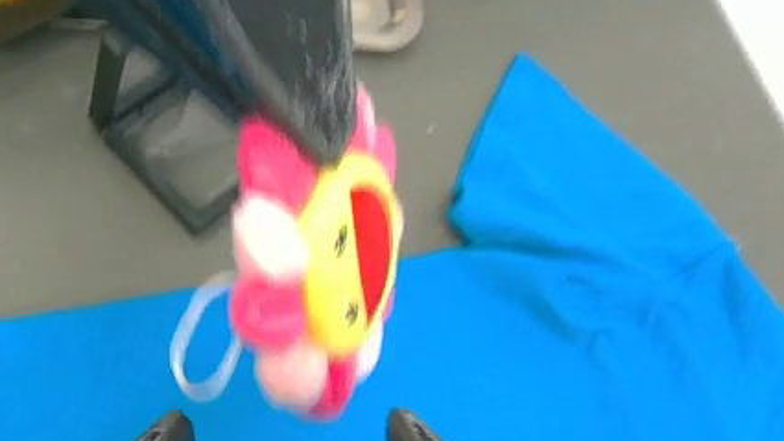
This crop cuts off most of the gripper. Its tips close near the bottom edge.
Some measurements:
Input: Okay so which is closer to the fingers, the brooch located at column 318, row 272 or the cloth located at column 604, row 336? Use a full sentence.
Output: When the brooch located at column 318, row 272 and the cloth located at column 604, row 336 are compared by distance to the fingertips, the closer is the brooch.
